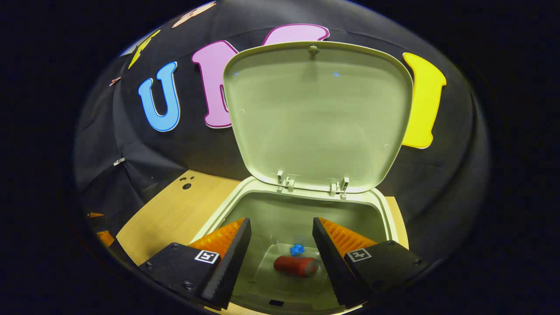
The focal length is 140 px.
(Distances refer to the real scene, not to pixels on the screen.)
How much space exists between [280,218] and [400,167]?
0.380m

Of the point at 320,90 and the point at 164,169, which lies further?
the point at 164,169

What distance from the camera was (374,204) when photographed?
14.2 centimetres

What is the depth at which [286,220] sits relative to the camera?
254mm

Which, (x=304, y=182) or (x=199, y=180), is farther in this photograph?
(x=199, y=180)

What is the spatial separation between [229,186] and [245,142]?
0.468 m

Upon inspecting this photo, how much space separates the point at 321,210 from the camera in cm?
21.5

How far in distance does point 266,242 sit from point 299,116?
1.059 ft

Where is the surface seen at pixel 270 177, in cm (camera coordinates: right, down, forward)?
(-1.5, 2.4, 19.9)

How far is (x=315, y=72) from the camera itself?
0.324ft

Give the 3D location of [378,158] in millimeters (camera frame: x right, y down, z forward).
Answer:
(110, -6, 130)

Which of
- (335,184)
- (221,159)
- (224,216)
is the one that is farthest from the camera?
(221,159)

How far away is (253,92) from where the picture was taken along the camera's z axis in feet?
0.414

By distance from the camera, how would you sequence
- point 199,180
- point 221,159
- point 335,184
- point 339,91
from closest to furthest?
point 339,91 < point 335,184 < point 221,159 < point 199,180

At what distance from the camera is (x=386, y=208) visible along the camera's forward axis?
0.409 feet

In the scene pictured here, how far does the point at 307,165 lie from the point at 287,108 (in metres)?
0.079

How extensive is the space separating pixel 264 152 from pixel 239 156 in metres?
0.297

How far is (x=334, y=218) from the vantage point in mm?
218

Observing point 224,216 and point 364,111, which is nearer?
point 364,111

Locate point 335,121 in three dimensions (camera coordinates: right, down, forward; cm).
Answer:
(5.4, -4.5, 12.5)

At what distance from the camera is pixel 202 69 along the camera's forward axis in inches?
9.61

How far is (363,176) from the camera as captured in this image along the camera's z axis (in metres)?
0.151

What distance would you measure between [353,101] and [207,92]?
0.354 m
